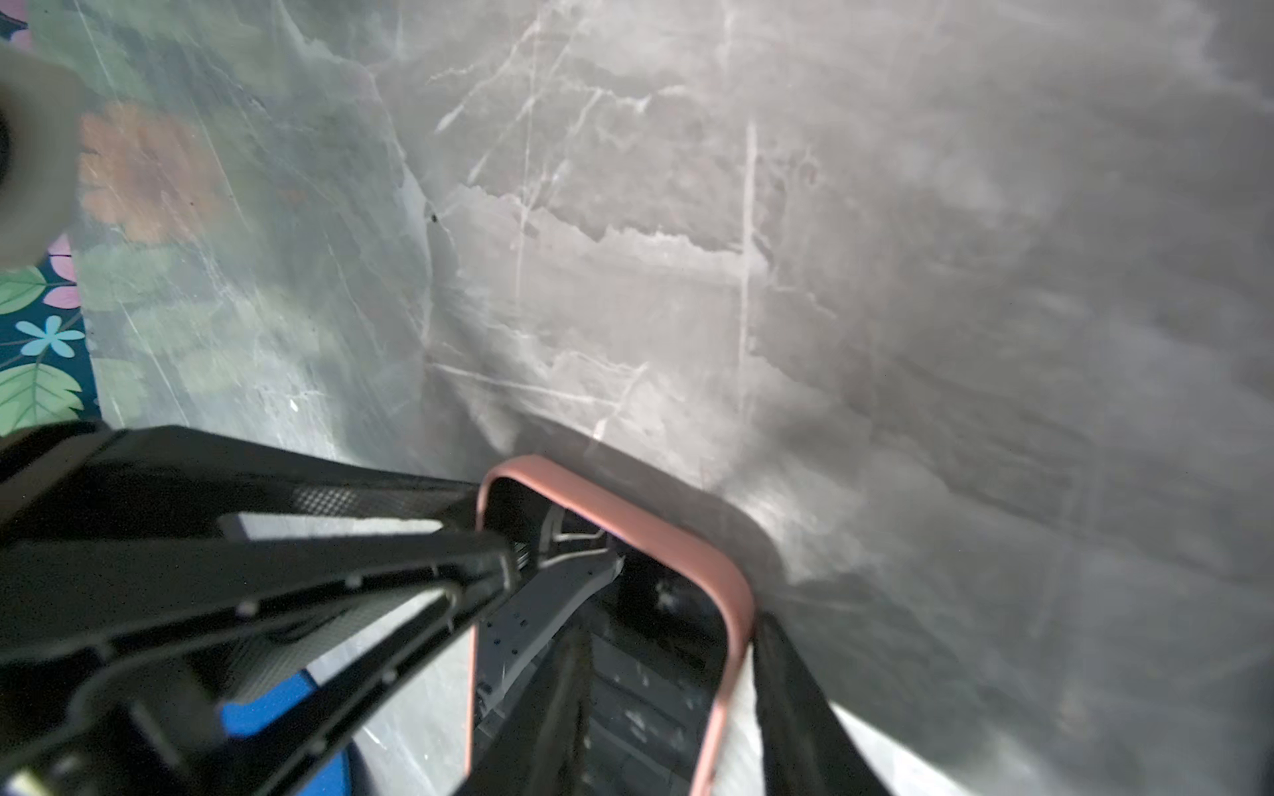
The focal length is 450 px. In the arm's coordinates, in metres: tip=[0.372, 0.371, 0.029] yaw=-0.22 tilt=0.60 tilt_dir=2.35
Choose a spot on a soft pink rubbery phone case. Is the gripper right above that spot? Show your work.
Soft pink rubbery phone case: at (665, 542)
Where the gripper would land: (666, 632)
Gap right in the image ≈ 0.000 m
Gap up in the image ≈ 0.019 m
Image right, in the arm's axes = (cos(yaw), sin(yaw)) = (cos(-0.22), sin(-0.22)) = (0.976, -0.218)
Image up, in the arm's axes = (-sin(yaw), cos(yaw)) = (0.218, 0.976)
Move = gap right × image right + gap up × image up = 0.000 × (0.976, -0.218) + 0.019 × (0.218, 0.976) = (0.004, 0.019) m
New position = tip + move = (0.372, 0.371) + (0.004, 0.019) = (0.376, 0.390) m
Distance to move = √(0.004² + 0.019²) = 0.019 m
Lined up (within 0.02 m)? 0.019 < 0.02, so yes
